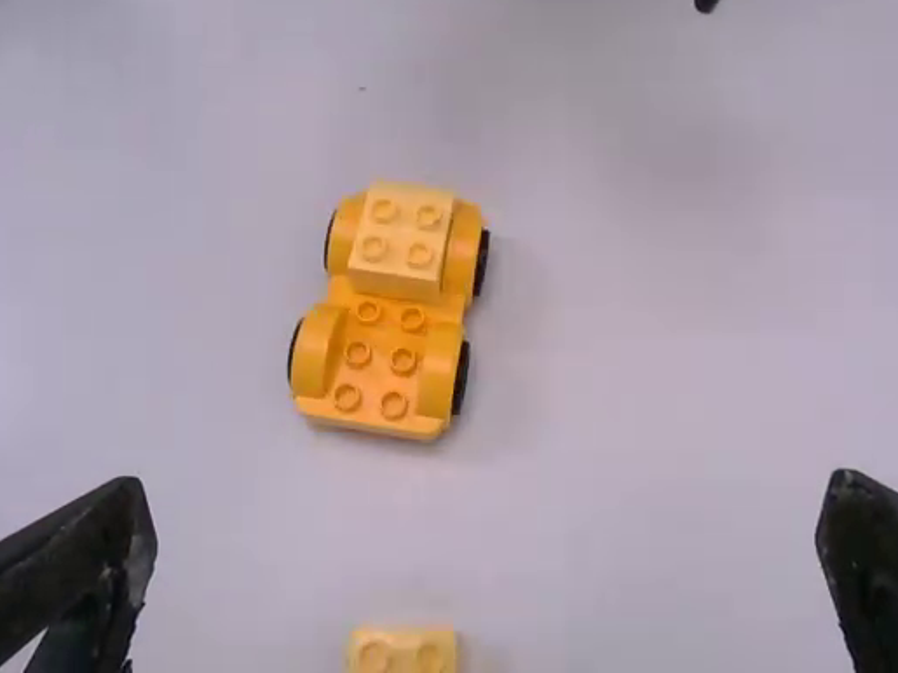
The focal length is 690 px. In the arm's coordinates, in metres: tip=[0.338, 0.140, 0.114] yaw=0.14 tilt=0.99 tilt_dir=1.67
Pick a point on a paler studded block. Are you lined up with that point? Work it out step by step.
Paler studded block: pixel (398, 243)
Spot straight below the gripper: (462, 601)
Gap right in the picture ~ -0.025 m
Gap up in the picture ~ 0.113 m
Picture right, in the arm's axes = (cos(yaw), sin(yaw)) = (cos(0.14), sin(0.14)) = (0.990, 0.140)
Picture up, in the arm's axes = (-sin(yaw), cos(yaw)) = (-0.140, 0.990)
Move = gap right * picture right + gap up * picture up = -0.025 * (0.990, 0.140) + 0.113 * (-0.140, 0.990) = (-0.041, 0.108) m
New position = tip + move = (0.338, 0.140) + (-0.041, 0.108) = (0.297, 0.248) m
Distance to move = sqrt((-0.041)**2 + 0.108**2) = 0.116 m
Lined up (within 0.02 m)? 0.116 >= 0.02, so no
